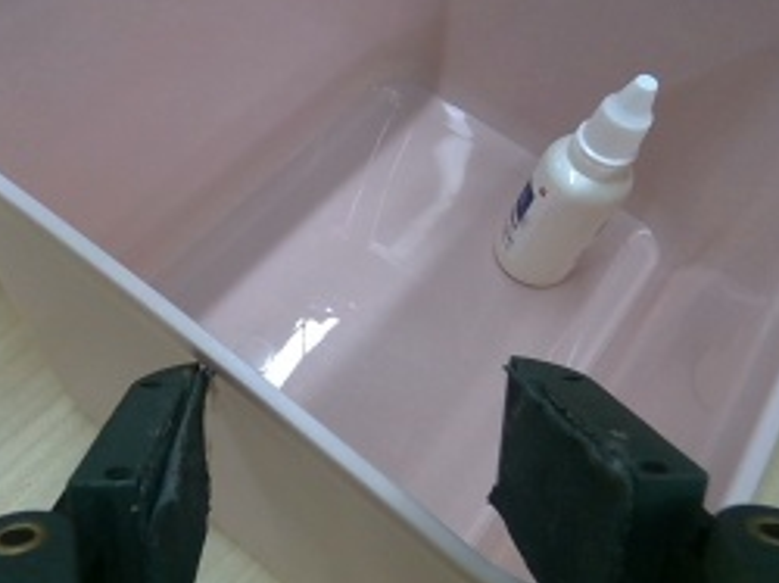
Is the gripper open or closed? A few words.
It is open.
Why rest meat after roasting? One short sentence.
Resting helps the meat keep its juices when it is cut.
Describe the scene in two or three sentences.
A small white bottle with a pointed cap stands inside a pale pink plastic bin, near the far side. Two dark gripper fingers reach in from the bottom of the view, with the bin's near wall between them. The bin rests on a light wood-look surface, and light reflects off its shiny floor.
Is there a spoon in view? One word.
No
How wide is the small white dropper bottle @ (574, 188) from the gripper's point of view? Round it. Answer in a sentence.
From the image, the width of the small white dropper bottle @ (574, 188) is estimated at 3 centimeters.
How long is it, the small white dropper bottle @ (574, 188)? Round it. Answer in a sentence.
Measured along its longest side, the small white dropper bottle @ (574, 188) is about 8 centimeters.
